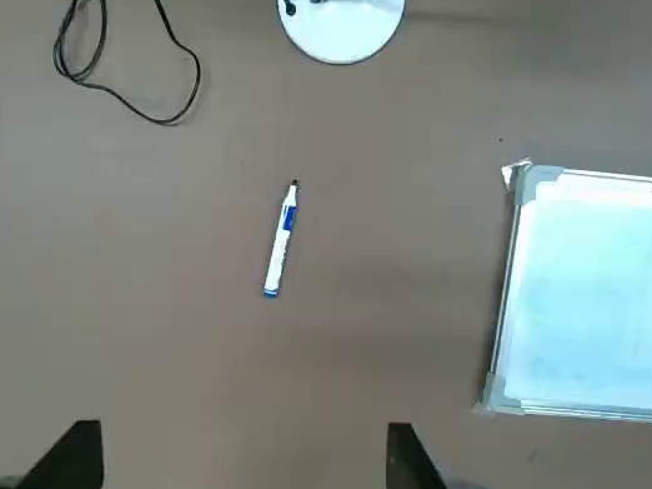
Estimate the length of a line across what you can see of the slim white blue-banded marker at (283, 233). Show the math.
True span ~ 13.7 cm
Edge pixels: (269, 297), (295, 180)
Span in the image = sqrt((295 - 269)**2 + (297 - 180)**2) = 120 px
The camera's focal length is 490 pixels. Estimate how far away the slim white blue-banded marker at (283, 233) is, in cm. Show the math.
Depth = focal length * true span / span in the image = 490 * 13.7 / 120 = 55.9 cm
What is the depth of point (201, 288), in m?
0.568
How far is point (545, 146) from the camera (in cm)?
55.6
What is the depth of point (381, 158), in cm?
55.5
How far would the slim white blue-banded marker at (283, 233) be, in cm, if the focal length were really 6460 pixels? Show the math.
Depth = focal length * true span / span in the image = 6460 * 13.7 / 120 = 737.5 cm
